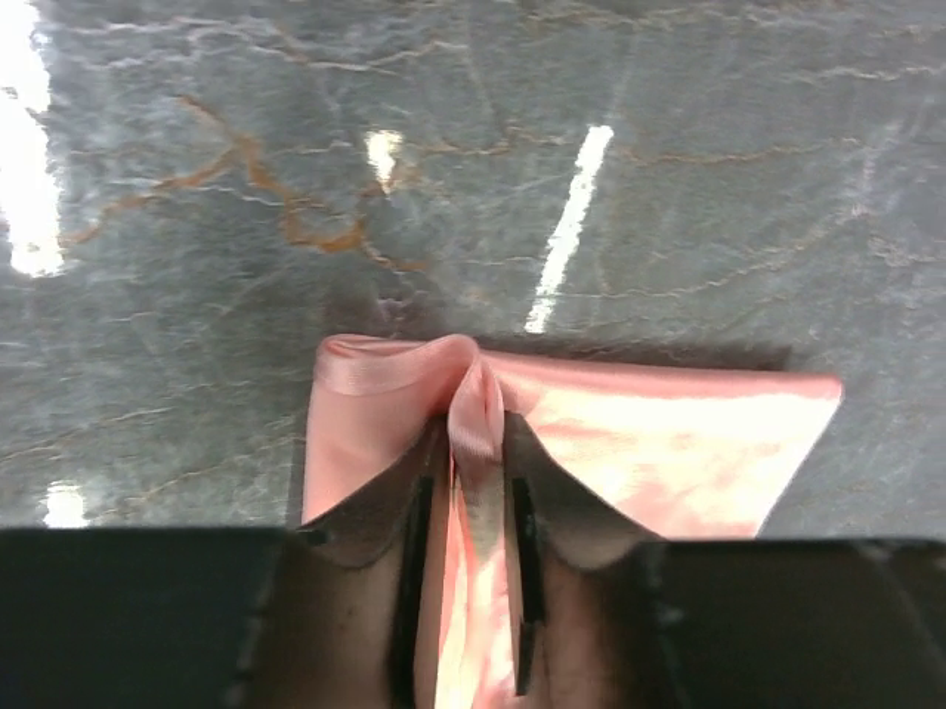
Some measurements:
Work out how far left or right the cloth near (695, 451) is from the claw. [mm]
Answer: right by 71
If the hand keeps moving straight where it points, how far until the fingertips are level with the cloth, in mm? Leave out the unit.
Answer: 14
